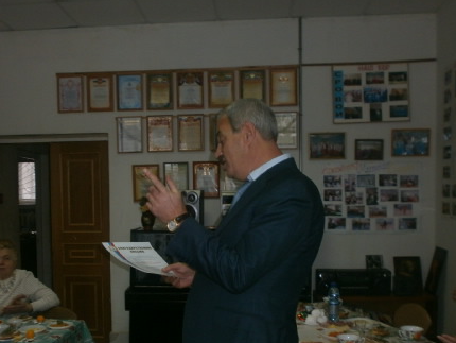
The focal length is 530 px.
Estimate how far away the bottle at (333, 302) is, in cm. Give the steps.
Endpoints: (334, 282), (334, 322)
True span ≈ 21.5 cm
Span in pixels = 322 − 282 = 40 px
Depth = focal length × true span ÷ span in pixels = 530 × 21.5 ÷ 40 = 284.9 cm
